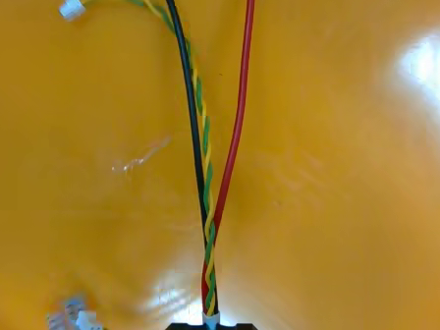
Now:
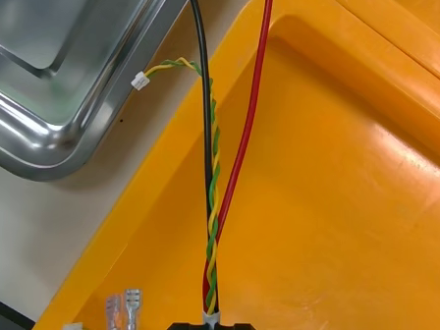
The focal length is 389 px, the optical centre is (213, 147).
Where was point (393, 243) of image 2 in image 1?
[355, 28]
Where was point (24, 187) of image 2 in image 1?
out of view
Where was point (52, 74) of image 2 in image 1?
out of view
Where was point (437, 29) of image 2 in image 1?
out of view
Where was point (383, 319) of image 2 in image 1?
[299, 225]
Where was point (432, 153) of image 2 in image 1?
out of view
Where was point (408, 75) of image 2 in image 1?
out of view
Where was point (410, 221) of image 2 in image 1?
out of view
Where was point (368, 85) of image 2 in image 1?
out of view
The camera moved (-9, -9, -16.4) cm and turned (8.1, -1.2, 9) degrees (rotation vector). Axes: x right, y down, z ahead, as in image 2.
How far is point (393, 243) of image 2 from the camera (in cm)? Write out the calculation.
Match in image 1: (355, 28)
Lens distortion: small
Without the rotation = (355, 28) rotated by (-8.1, 1.2, -9) degrees = (343, 65)
Parallax in y = 65 - 243 = -178 px
Pixels from centre = 65 - 147 = -82 px
Depth = (focal length * move down - pixels from centre * move ahead) / parallax = (389 * (-9) - (-82) * (-16.4)) / (-178) = (-3501 - 1344.8) / (-178) = -4845.8 / (-178) = 27.2 cm
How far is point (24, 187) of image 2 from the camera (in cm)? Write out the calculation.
Match in image 1: out of view, so can't triangulate
Estimated depth: about 27.1 cm
